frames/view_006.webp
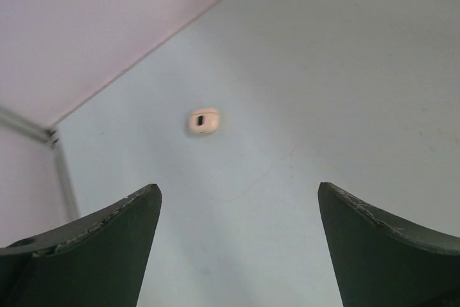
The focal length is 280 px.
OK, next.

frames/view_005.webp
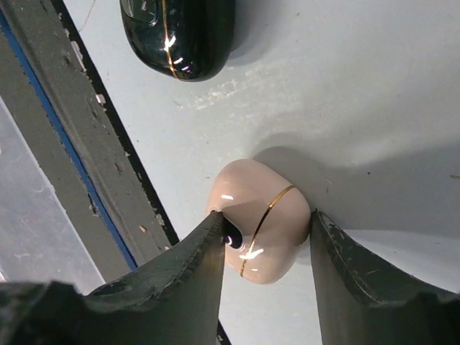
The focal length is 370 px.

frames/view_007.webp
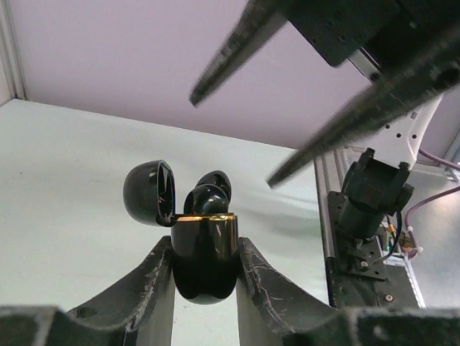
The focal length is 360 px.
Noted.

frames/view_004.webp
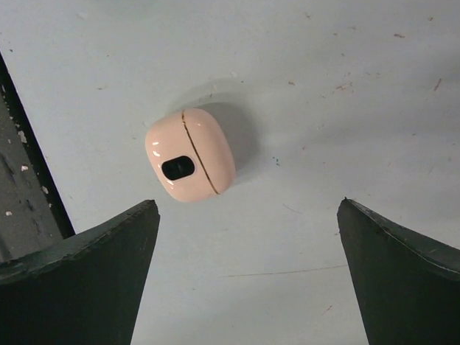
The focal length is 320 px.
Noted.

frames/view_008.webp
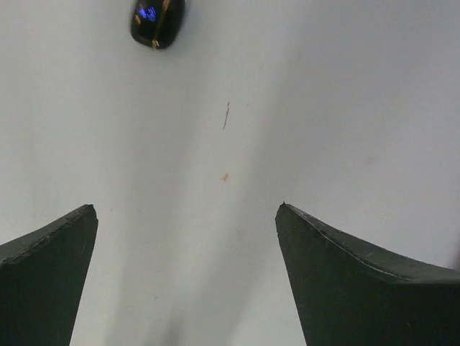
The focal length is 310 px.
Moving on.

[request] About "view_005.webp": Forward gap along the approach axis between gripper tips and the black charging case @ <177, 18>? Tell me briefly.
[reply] Something like 0.032m.
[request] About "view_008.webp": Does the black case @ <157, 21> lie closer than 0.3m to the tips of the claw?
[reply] Yes
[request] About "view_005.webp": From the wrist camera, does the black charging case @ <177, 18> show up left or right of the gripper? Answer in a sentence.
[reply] The answer is left.
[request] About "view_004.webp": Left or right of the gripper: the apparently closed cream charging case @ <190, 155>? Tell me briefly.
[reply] Left, as far as I can tell.
